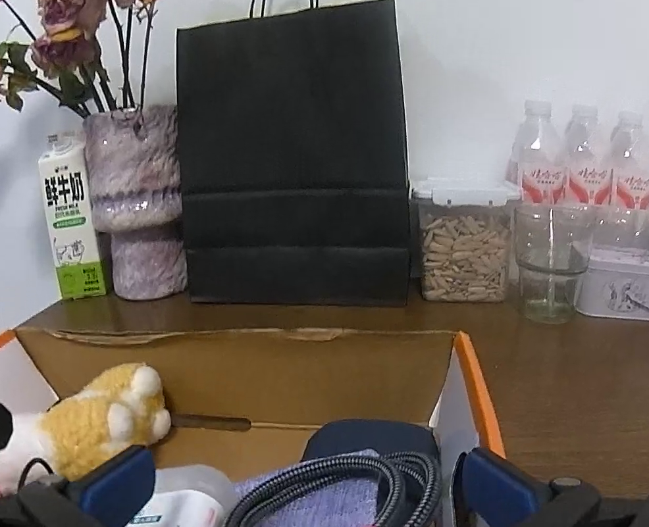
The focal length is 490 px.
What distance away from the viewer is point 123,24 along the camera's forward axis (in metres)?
0.471

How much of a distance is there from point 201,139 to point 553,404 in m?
0.439

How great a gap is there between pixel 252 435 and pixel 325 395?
0.056 meters

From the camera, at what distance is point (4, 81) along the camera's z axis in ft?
1.581

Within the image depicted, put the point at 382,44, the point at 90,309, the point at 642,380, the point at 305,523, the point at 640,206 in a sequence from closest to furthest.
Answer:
the point at 305,523
the point at 642,380
the point at 382,44
the point at 640,206
the point at 90,309

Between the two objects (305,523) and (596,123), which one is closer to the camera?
(305,523)

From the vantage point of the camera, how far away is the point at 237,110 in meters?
0.511

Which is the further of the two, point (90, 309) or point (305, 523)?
point (90, 309)

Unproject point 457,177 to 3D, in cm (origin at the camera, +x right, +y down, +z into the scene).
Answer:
(16.5, -11.0, 59.0)

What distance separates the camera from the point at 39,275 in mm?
756

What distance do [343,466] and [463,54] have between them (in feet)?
1.697

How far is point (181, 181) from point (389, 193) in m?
0.234

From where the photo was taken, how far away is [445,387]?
0.912ft

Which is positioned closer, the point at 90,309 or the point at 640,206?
the point at 640,206

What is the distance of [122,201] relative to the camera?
0.546 meters

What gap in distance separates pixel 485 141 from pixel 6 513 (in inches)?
23.60

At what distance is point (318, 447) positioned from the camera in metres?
0.251

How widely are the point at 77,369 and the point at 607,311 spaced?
50.6cm

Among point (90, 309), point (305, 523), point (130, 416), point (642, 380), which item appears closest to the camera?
point (305, 523)

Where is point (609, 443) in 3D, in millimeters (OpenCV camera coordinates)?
(188, 111, 265)

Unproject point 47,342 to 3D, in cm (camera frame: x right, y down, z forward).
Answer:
(-20.7, 5.3, 32.1)

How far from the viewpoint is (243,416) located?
12.25 inches

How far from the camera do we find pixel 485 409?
193mm
